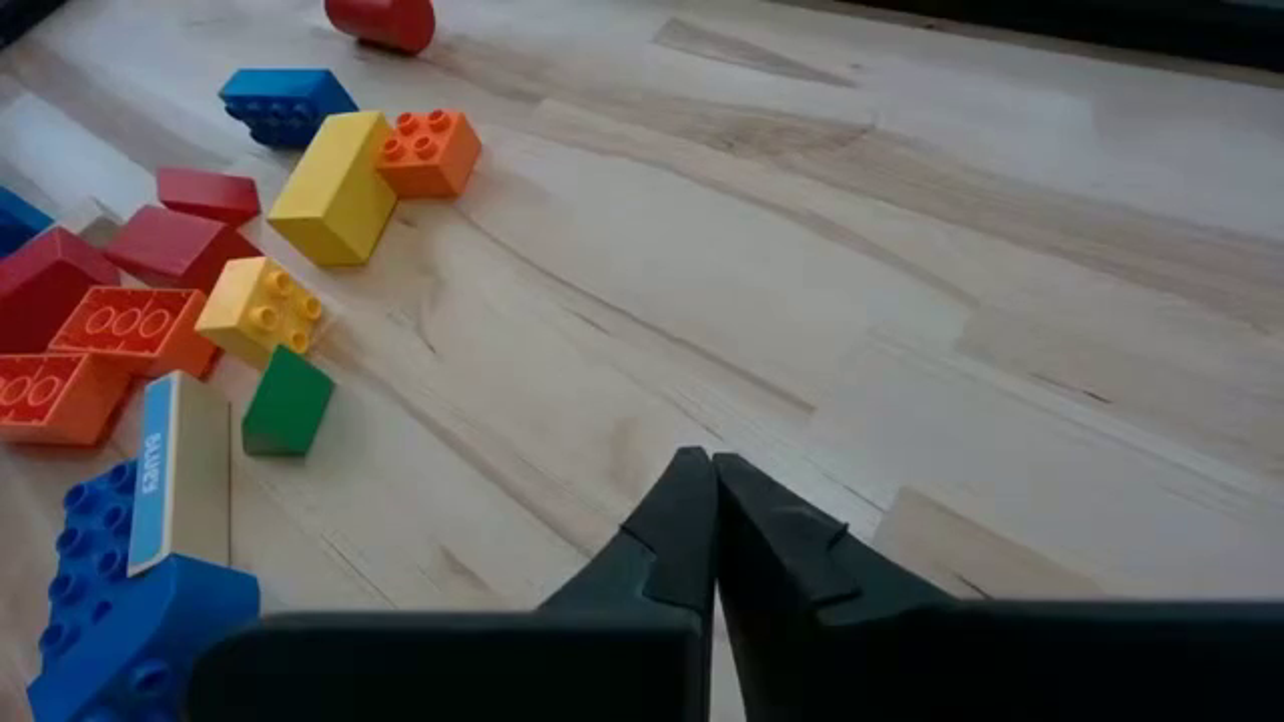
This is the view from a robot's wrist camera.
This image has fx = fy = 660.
(1) Real dimensions only: which is smaller, the green block @ (291,398) or the blue brick @ (277,101)?
Solution: the green block
(2) Should the blue brick @ (277,101) be moved right or left so that it lands in the horizontal middle of the photo?
Solution: right
(3) Down or up in the picture: which way must the green block @ (291,398) go to end up at the small red block @ (207,193)?
Solution: up
(4) Where the small red block @ (207,193) currently is, that's where the blue brick @ (277,101) should go; what's the move in the camera's left/right, up/down and forward/back directions? (Unit: centimeters) A rough figure will do.
Solution: 4 centimeters to the left, then 4 centimeters down, then 1 centimeter forward
